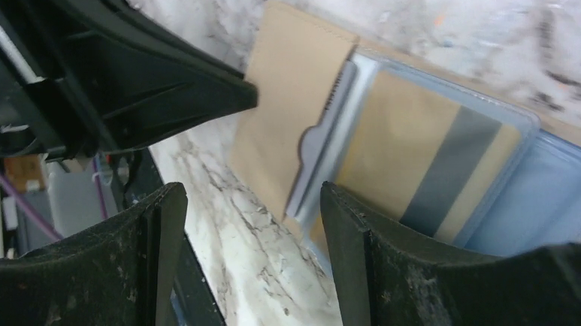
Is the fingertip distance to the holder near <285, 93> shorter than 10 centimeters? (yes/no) Yes.
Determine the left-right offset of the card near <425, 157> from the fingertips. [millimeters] 63 millimeters right.
